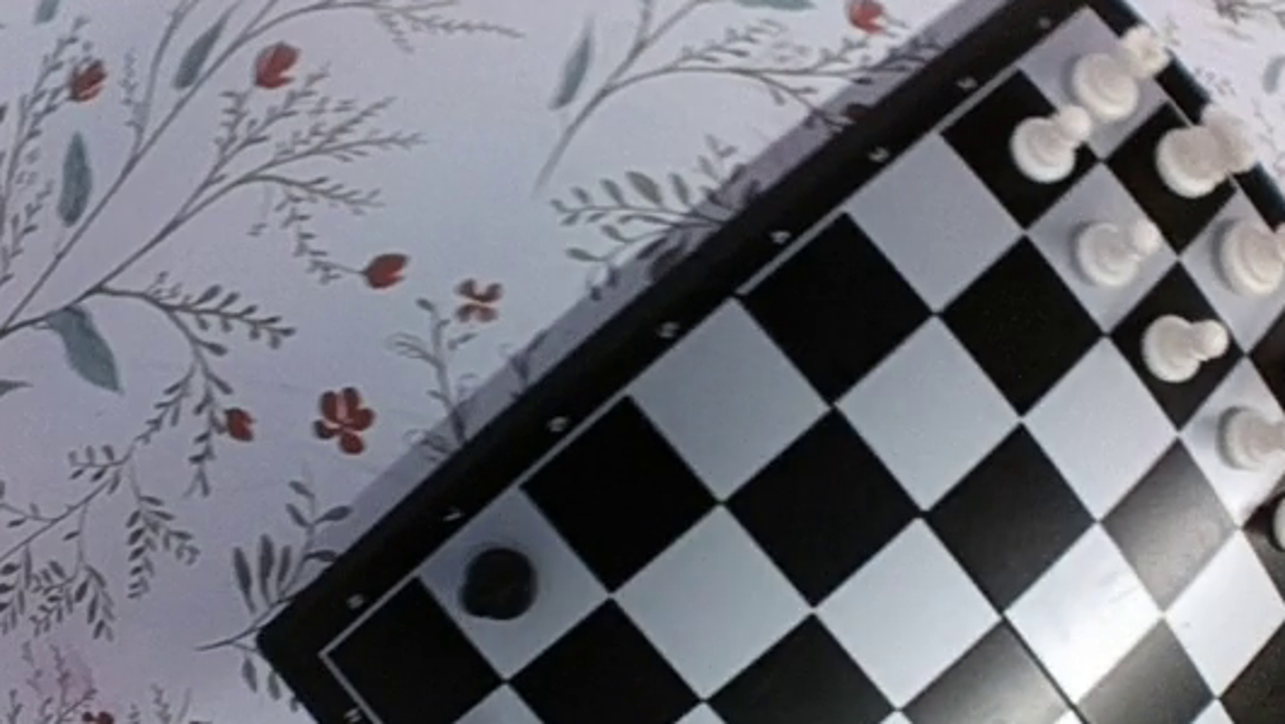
Prompt: Width of the black pawn located at x=497, y=582 please. Report lengths in millimeters. No need to be exact. Leave out the unit.
Response: 16

Prompt: What distance separates the checkered board located at x=862, y=509 from the floral cloth located at x=281, y=144? Report lengths in millimeters. No need to be exact. Leave out the unit.
Response: 178

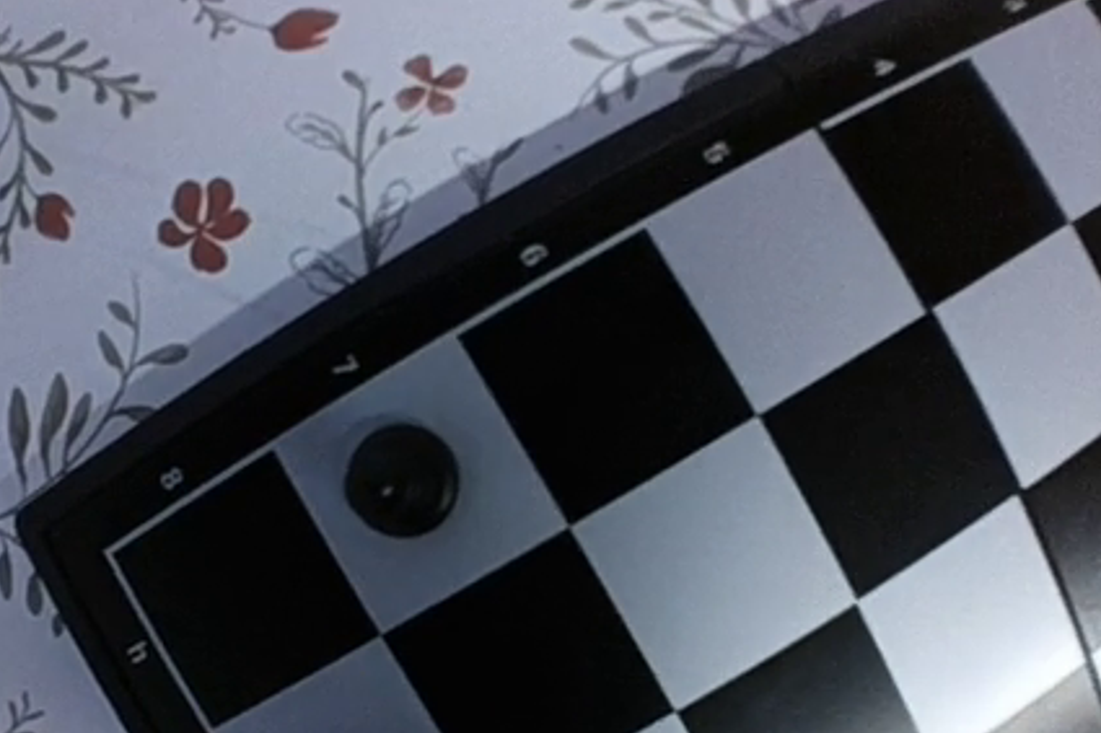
Prompt: What distance separates the checkered board located at x=861, y=607 from the floral cloth located at x=14, y=154? Report lengths in millimeters. No need to be exact. Leave out the unit.
Response: 168

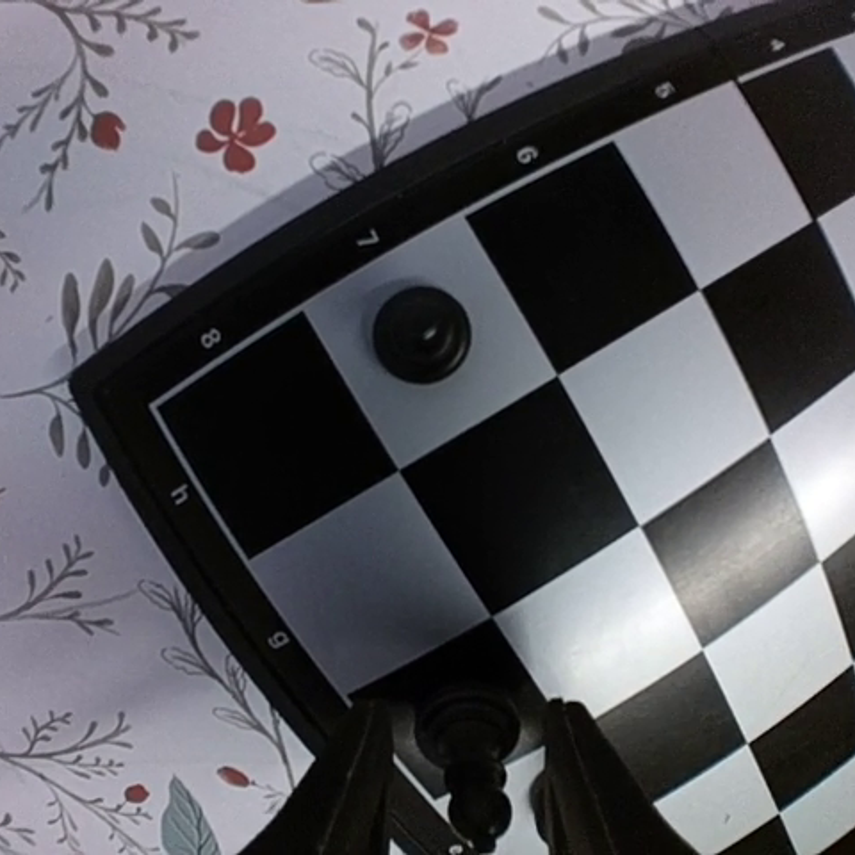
Prompt: What distance separates the black pawn located at x=423, y=330 from the checkered board located at x=715, y=497? Report lengths in millimeters. No need to be exact. Leave out the unit.
Response: 62

